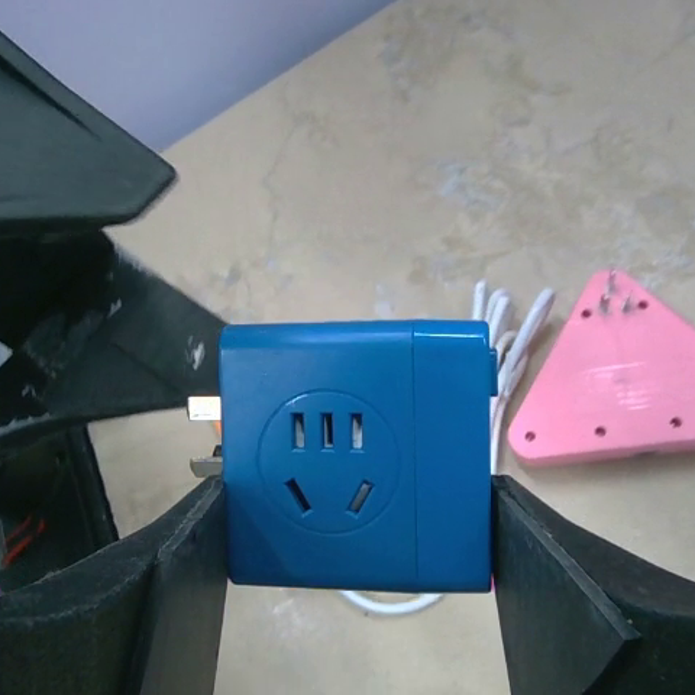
Between saying the pink adapter at 639,390 is on the photo's right and saying it is on the photo's left, which is the mistake, the first or the second?
The second.
When painting this scene from back to front, would the blue plug cube at 354,398 be painted before the pink adapter at 639,390?
No.
After a horizontal flip of the image, would the pink adapter at 639,390 sit on the left side of the blue plug cube at 354,398?
Yes.
